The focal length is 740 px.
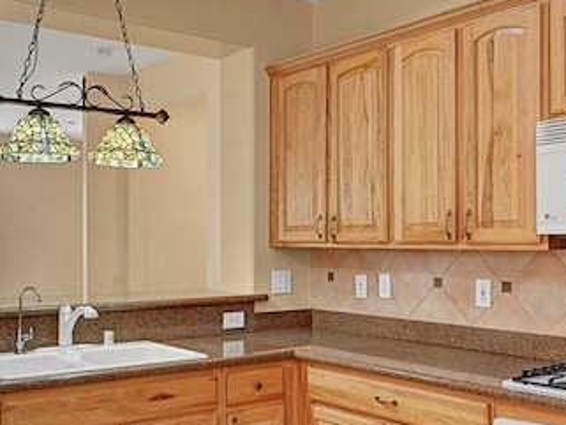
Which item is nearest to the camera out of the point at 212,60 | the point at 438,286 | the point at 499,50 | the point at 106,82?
the point at 499,50

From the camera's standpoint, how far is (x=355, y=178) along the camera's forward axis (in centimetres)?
338

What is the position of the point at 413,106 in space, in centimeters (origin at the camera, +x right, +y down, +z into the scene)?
(54, -44, 310)

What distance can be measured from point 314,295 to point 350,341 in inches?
22.5

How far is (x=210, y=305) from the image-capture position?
3.63 m

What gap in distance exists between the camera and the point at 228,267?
3.95m

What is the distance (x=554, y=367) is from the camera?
8.59 ft

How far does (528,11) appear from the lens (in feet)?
8.80

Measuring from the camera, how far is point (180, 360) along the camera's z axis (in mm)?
2895

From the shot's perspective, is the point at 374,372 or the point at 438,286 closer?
the point at 374,372

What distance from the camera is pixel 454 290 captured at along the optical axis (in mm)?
3283

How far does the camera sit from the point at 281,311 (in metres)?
3.90

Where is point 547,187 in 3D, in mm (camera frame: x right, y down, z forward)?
(908, -83, 2557)

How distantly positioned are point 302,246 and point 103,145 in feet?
4.06

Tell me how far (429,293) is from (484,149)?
841mm

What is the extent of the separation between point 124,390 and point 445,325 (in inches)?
56.9

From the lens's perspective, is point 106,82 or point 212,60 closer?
point 212,60

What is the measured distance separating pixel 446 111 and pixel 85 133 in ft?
9.99

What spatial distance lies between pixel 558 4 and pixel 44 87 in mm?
4294

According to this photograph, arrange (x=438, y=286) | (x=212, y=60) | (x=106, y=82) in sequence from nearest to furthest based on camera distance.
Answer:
1. (x=438, y=286)
2. (x=212, y=60)
3. (x=106, y=82)

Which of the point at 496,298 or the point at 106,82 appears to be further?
the point at 106,82

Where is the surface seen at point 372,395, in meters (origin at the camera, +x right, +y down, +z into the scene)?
(0.35, 0.71, 2.82)

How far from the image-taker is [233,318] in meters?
3.71
